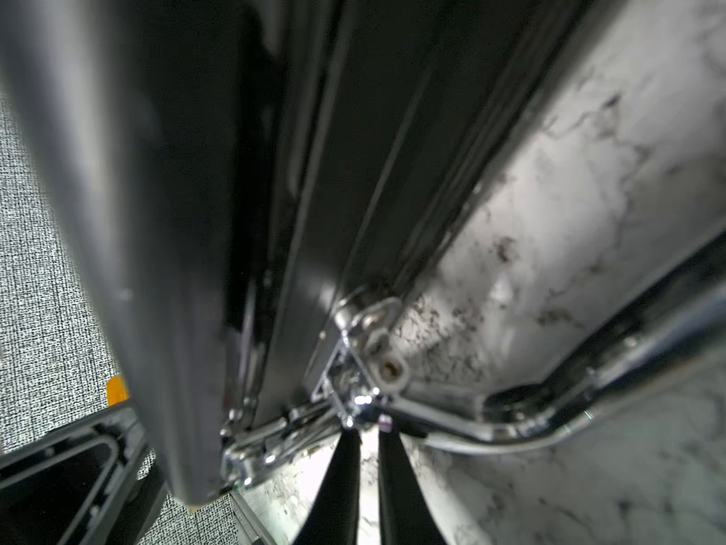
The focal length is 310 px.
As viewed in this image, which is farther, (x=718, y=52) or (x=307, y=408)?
(x=307, y=408)

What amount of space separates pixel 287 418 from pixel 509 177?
0.301 feet

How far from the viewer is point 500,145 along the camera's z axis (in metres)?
0.060

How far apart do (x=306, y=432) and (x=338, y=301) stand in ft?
0.174

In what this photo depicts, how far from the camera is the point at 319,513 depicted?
0.062 m

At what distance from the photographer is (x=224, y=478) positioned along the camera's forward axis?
9.9 centimetres

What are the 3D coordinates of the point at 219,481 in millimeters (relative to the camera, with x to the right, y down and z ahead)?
(-45, 61, 99)

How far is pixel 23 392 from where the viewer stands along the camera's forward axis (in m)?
0.500

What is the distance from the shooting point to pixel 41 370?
511 millimetres

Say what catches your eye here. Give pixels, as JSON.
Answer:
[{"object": "bright chrome fitting", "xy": [370, 325]}, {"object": "curved chrome handle", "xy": [559, 415]}]

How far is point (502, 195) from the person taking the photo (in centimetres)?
6.2

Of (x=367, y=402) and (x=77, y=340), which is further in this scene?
(x=77, y=340)

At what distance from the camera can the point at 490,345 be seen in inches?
2.73

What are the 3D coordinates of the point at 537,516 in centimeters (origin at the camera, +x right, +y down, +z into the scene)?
(3.9, 5.1, 6.8)

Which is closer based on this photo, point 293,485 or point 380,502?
point 380,502

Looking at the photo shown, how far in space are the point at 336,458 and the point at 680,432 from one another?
0.219 ft

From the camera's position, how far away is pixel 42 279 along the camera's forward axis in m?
0.537

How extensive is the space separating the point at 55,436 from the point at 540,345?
16.4cm
